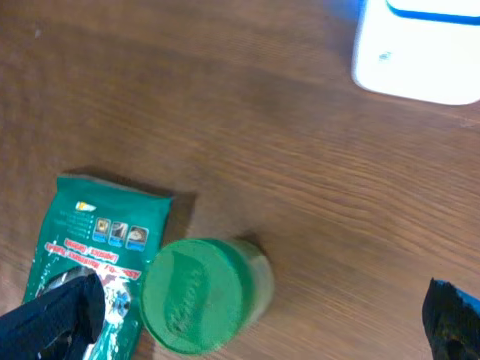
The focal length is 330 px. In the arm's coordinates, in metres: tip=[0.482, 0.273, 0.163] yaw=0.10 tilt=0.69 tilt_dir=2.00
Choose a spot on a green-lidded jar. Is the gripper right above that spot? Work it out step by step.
Green-lidded jar: at (209, 283)
Going straight down, the gripper lands at: (312, 269)
Gap right in the image ≈ -0.051 m
Gap up in the image ≈ -0.005 m
Image right, in the arm's axes = (cos(yaw), sin(yaw)) = (cos(0.10), sin(0.10)) = (0.995, 0.100)
Image up, in the arm's axes = (-sin(yaw), cos(yaw)) = (-0.100, 0.995)
Move = gap right * image right + gap up * image up = -0.051 * (0.995, 0.100) + (-0.005) * (-0.100, 0.995) = (-0.050, -0.010) m
New position = tip + move = (0.482, 0.273) + (-0.050, -0.010) = (0.432, 0.263) m
Length of the move = sqrt((-0.050)^2 + (-0.010)^2) = 0.051 m
Lined up (within 0.02 m)? 0.051 >= 0.02, so no
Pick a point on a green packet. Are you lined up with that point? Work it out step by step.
Green packet: at (104, 221)
Going straight down, the gripper lands at: (312, 269)
Gap right in the image ≈ -0.175 m
Gap up in the image ≈ 0.039 m
Image right, in the arm's axes = (cos(yaw), sin(yaw)) = (cos(0.10), sin(0.10)) = (0.995, 0.100)
Image up, in the arm's axes = (-sin(yaw), cos(yaw)) = (-0.100, 0.995)
Move = gap right * image right + gap up * image up = -0.175 * (0.995, 0.100) + 0.039 * (-0.100, 0.995) = (-0.178, 0.021) m
New position = tip + move = (0.482, 0.273) + (-0.178, 0.021) = (0.304, 0.294) m
Length of the move = sqrt((-0.178)^2 + 0.021^2) = 0.179 m
Lined up (within 0.02 m)? 0.179 >= 0.02, so no
